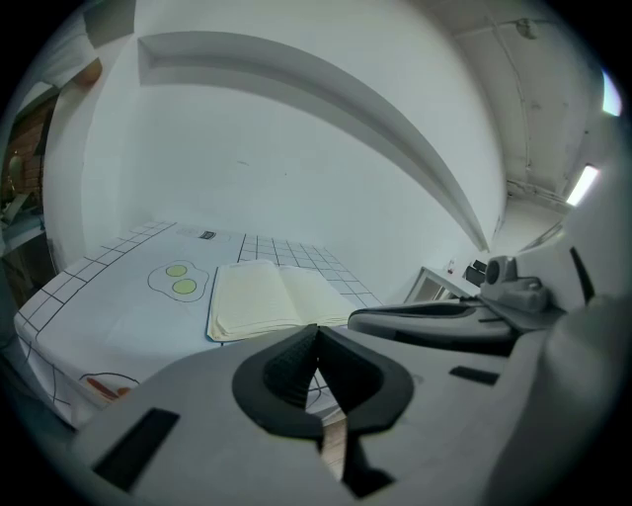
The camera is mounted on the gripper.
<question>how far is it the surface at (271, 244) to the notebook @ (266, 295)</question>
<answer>0.324 m</answer>
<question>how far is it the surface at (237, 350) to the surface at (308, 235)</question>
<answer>0.666 m</answer>
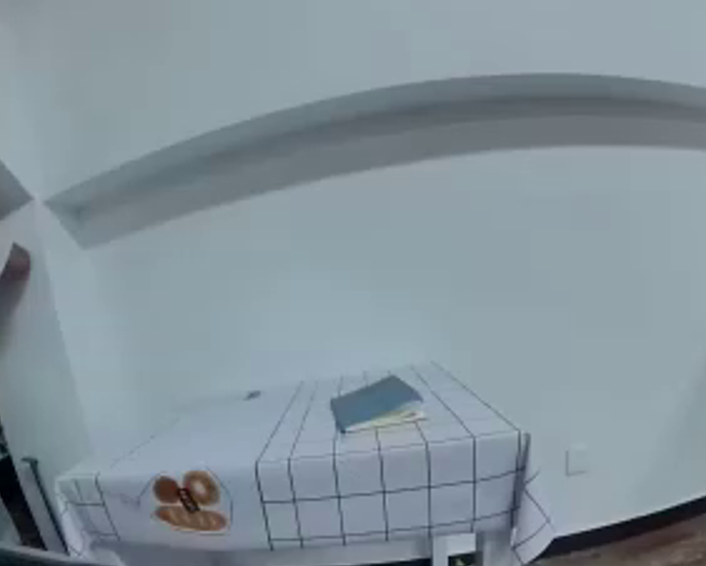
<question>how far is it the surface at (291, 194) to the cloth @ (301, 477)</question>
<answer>0.831 m</answer>
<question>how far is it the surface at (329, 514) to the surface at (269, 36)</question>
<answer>1.134 m</answer>
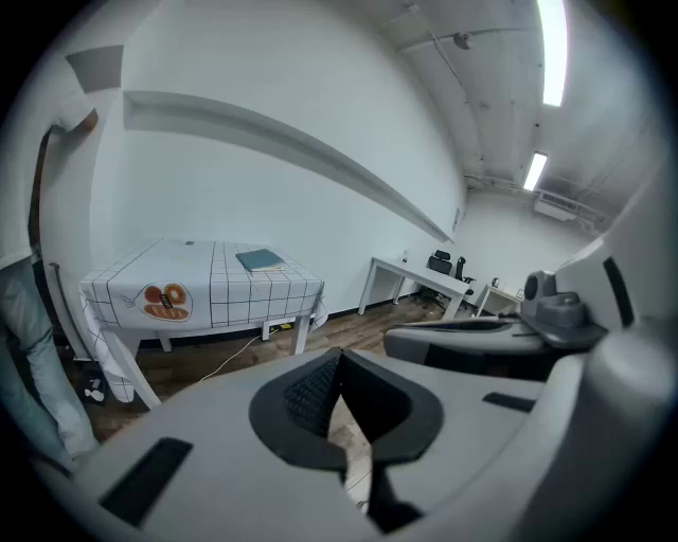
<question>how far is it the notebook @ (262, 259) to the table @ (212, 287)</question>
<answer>0.260 m</answer>
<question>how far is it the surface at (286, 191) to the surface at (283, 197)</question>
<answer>0.047 m</answer>
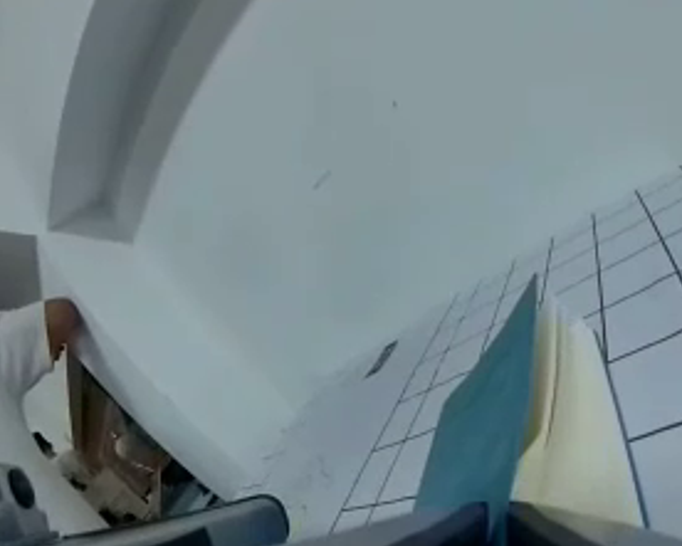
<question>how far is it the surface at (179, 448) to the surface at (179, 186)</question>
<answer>0.713 m</answer>
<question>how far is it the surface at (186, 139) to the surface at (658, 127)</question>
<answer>0.793 m</answer>
